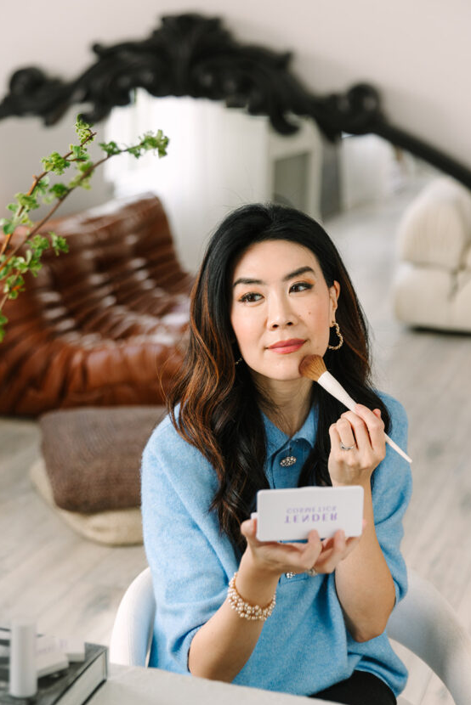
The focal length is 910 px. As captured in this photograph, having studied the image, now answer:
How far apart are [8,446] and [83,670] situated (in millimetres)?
2493

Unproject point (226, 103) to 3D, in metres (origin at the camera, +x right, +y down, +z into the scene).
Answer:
(-0.02, -0.51, 1.90)

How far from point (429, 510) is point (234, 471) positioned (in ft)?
5.86

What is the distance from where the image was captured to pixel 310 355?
3.76 ft

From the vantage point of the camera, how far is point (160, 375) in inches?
54.2

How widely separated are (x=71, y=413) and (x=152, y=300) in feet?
4.12

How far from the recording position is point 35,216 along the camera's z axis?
3.98 m

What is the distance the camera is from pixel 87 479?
2.61 m

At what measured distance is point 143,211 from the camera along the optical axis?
4.46m

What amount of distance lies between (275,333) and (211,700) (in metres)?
0.45

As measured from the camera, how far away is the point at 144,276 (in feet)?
14.2

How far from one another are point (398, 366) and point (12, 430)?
184 centimetres

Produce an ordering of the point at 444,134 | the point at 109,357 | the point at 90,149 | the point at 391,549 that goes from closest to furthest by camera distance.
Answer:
the point at 391,549
the point at 444,134
the point at 109,357
the point at 90,149

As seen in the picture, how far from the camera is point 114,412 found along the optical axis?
116 inches

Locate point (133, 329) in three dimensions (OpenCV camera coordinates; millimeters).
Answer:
(-414, -91, 3695)

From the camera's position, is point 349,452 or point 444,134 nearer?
point 349,452

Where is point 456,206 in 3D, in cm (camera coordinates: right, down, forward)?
(100, -66, 415)

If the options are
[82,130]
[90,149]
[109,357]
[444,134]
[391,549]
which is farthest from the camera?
[90,149]

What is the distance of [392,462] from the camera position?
1.26 meters

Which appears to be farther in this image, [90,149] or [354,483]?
[90,149]

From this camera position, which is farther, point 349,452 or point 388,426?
point 388,426

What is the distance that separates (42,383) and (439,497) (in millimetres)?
1513

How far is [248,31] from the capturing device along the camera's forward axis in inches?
70.4
